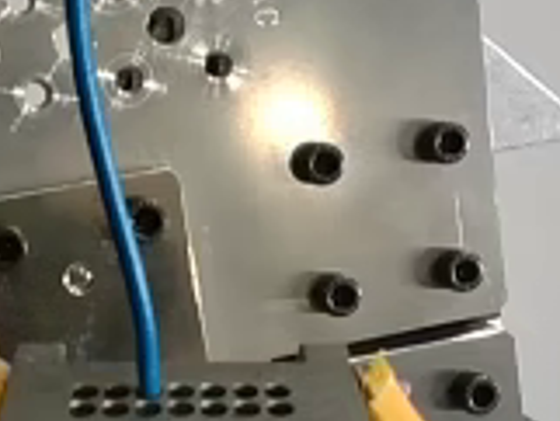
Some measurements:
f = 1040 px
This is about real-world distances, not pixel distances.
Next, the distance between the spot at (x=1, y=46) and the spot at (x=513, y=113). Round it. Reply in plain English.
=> In the real scene, the spot at (x=1, y=46) and the spot at (x=513, y=113) are separated by 13 centimeters, point to point.
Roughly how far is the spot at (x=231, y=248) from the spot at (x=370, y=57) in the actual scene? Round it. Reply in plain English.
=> The spot at (x=370, y=57) lies at a distance from the spot at (x=231, y=248) of about 5 centimeters.
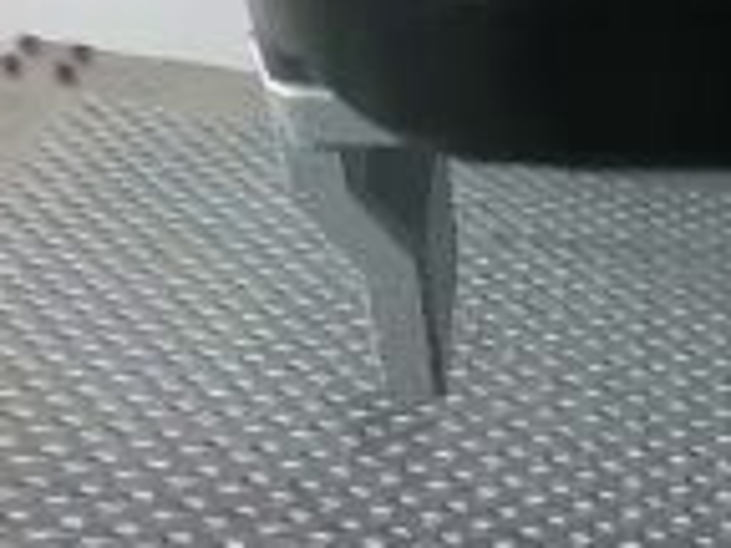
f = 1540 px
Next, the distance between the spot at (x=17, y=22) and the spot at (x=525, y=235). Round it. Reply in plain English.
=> In the real scene, the spot at (x=17, y=22) and the spot at (x=525, y=235) are separated by 82 centimeters, point to point.
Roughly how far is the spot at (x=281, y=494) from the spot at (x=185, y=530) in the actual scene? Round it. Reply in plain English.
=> The spot at (x=185, y=530) lies at a distance from the spot at (x=281, y=494) of about 4 centimeters.
